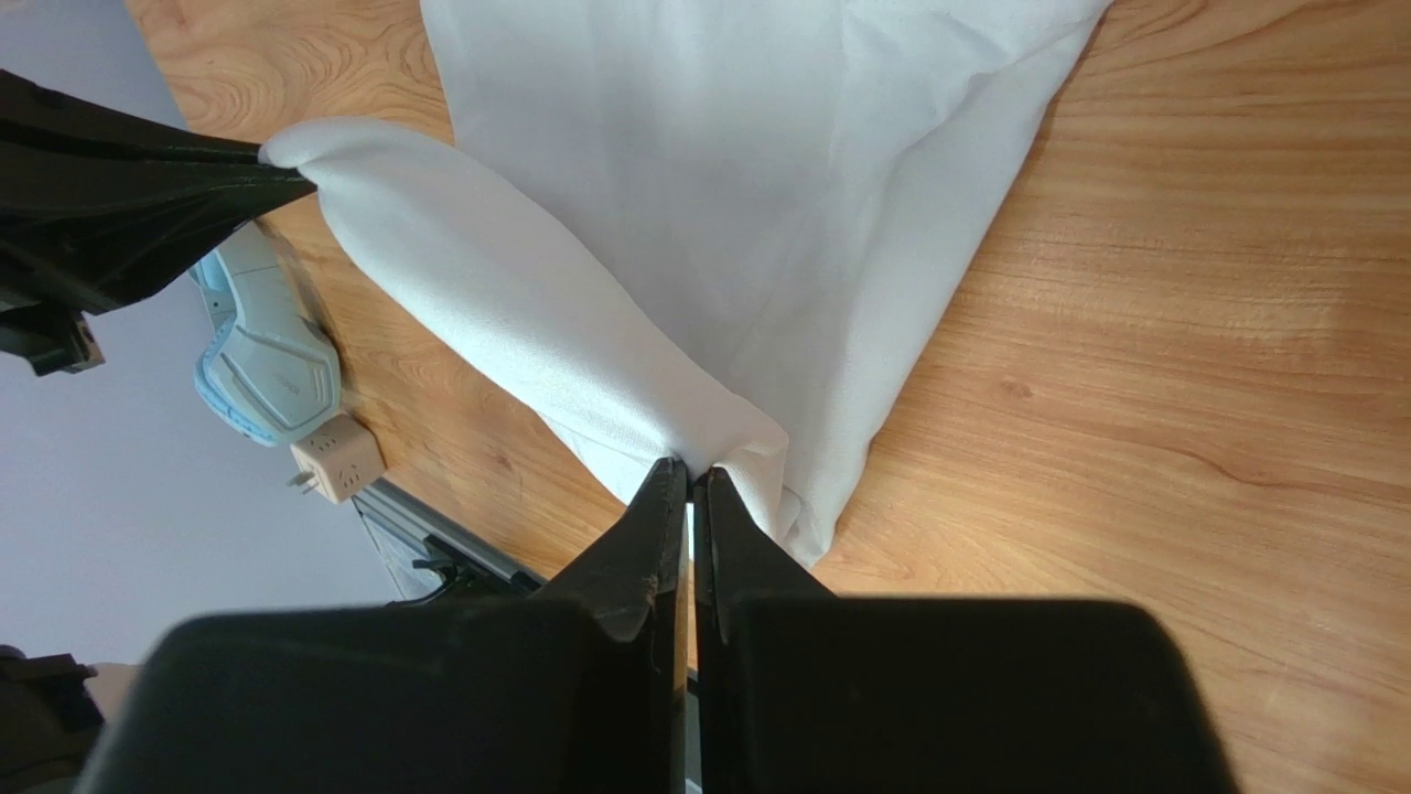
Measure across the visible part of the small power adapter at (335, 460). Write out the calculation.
True size ≈ 7.8 cm
Edges: (299, 484), (373, 436)
Size in pixels = √((373 - 299)² + (484 - 436)²) = 88 px
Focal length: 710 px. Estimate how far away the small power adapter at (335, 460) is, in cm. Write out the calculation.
Depth = focal length × true size / size in pixels = 710 × 7.8 / 88 = 62.9 cm
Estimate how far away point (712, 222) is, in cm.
25.3
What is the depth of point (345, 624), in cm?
3.4
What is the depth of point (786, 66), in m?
0.208
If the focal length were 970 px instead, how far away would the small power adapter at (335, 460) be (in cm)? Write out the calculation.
Depth = focal length × true size / size in pixels = 970 × 7.8 / 88 = 86.0 cm
